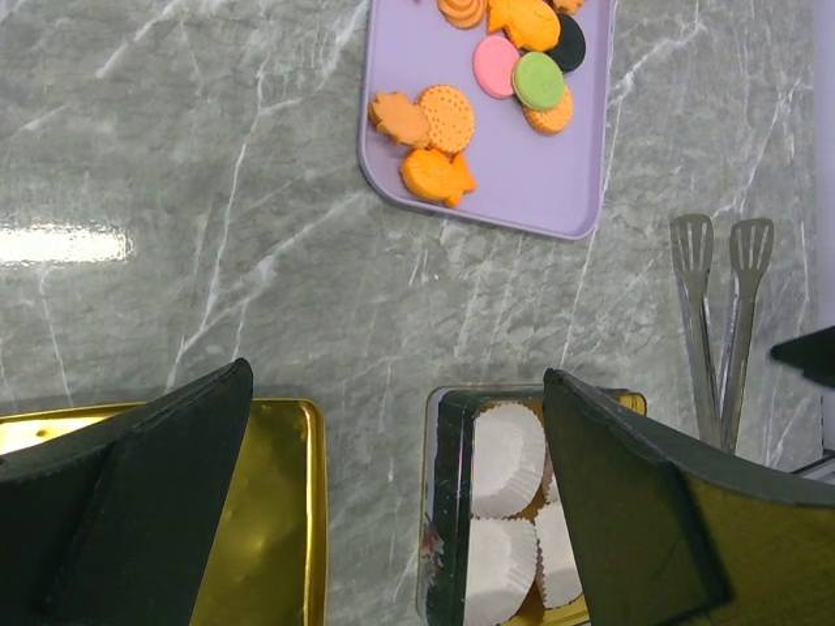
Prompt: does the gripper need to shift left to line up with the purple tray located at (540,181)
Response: Nope.

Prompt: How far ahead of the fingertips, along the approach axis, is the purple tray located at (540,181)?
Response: Around 26.7 cm forward.

